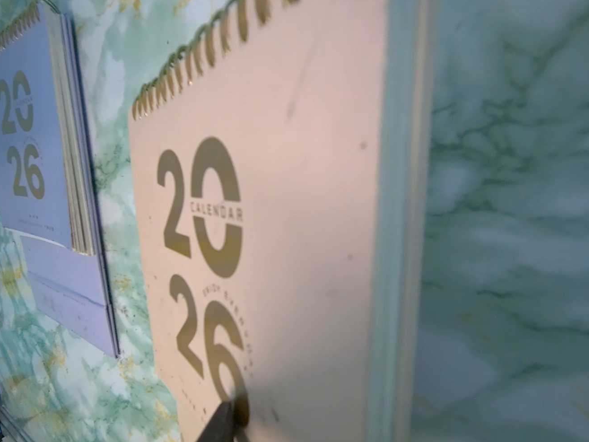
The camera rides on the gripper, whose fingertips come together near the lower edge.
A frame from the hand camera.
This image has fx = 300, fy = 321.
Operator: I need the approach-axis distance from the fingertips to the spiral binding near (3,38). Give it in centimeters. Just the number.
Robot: 18.4
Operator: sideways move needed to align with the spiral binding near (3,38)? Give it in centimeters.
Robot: left: 19.9
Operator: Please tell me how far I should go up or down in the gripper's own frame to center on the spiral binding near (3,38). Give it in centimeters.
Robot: up: 11.6
